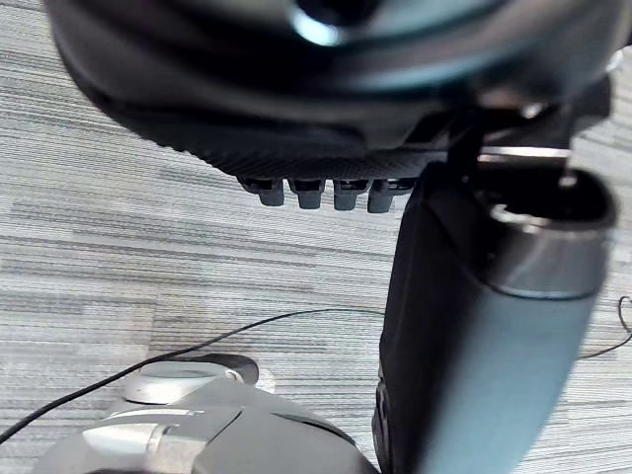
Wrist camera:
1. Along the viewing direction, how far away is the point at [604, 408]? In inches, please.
30.4 inches
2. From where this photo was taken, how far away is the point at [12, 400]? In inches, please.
18.3 inches
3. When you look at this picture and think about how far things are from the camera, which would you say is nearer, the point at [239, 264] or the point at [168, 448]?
The point at [168, 448]
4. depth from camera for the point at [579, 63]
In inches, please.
1.6 inches
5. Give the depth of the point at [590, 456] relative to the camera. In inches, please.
29.0 inches
